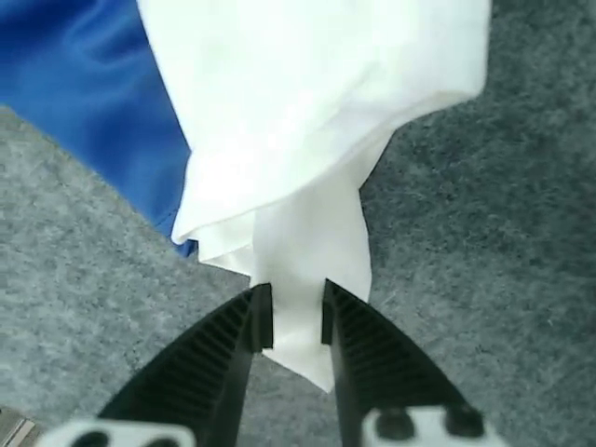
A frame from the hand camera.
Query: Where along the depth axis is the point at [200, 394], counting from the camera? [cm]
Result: 8.7 centimeters
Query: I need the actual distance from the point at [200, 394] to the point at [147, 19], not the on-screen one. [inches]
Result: 3.4 inches
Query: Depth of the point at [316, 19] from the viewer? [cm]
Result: 8.4 centimeters
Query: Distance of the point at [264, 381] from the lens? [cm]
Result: 18.4 centimeters
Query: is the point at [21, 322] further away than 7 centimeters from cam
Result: yes
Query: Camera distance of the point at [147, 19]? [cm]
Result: 9.9 centimeters
